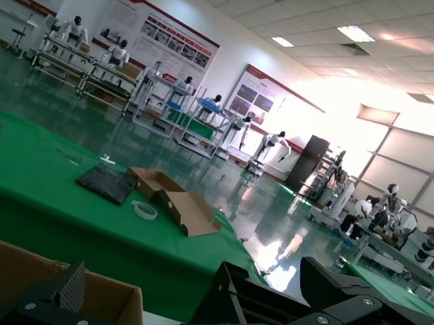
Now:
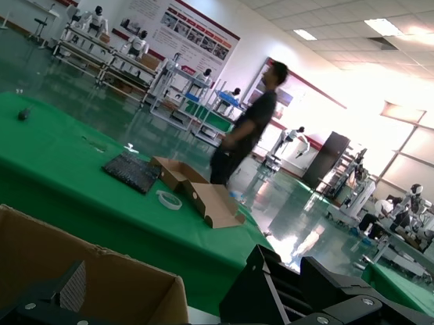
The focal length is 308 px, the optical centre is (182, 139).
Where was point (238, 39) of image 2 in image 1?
[218, 47]
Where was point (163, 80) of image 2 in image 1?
[145, 89]
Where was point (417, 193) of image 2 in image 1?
[394, 192]
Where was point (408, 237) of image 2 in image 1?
[386, 235]
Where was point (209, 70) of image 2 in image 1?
[190, 78]
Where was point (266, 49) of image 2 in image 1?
[245, 56]
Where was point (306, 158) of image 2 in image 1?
[288, 162]
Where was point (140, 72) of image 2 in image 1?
[121, 81]
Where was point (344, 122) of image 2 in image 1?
[323, 125]
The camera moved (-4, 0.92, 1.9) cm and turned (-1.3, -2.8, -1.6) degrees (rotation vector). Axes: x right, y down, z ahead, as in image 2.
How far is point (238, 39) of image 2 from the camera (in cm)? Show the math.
Match in image 1: (218, 47)
Lens distortion: small
With the camera's turn undone = (218, 47) rotated by (1.3, 2.8, 1.6) degrees = (236, 40)
Parallax in x = 236 - 238 = -2 px, too small to triangulate
Depth by eye ≈ 778.2 cm
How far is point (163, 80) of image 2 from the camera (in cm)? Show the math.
Match in image 1: (145, 89)
Lens distortion: small
With the camera's turn undone = (145, 89) rotated by (1.3, 2.8, 1.6) degrees = (162, 81)
Parallax in x = 162 - 163 = -1 px, too small to triangulate
Depth by eye ≈ 698.9 cm
